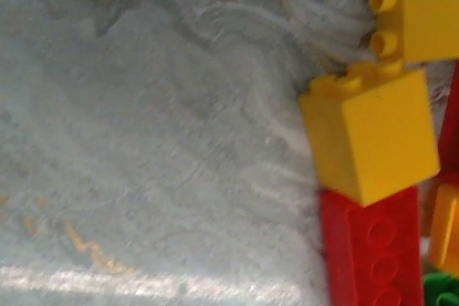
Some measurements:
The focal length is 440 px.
The orange-yellow brick seen at (x=367, y=117) sits 14 centimeters from the camera.
Measured across, the orange-yellow brick seen at (x=367, y=117) comes to 4 centimeters.
